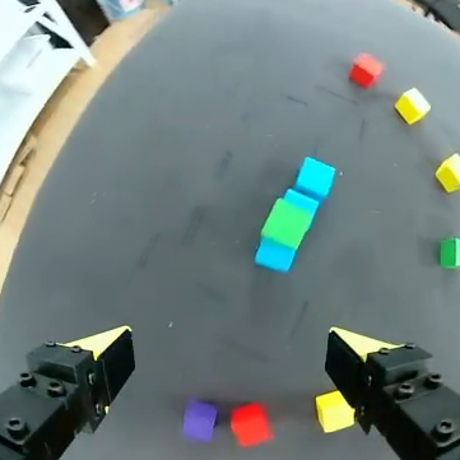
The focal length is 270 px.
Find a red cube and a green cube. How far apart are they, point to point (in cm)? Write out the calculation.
Red cube: pixel (249, 419), depth ≈ 20.1 cm
Green cube: pixel (286, 227), depth ≈ 19.7 cm
Difference in the image plane ≈ 17.5 cm
Depth difference = 20.1 − 19.7 = 0.4 cm
Straight-line distance = √(difference in the image plane² + depth difference²) = √(17.5² + 0.4²) = 17.5 cm
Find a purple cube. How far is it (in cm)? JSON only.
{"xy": [200, 413], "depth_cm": 21.0}
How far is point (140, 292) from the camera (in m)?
0.257
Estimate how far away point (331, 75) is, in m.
0.284
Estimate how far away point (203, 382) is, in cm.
23.7
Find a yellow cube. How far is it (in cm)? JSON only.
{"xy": [337, 416], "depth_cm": 19.3}
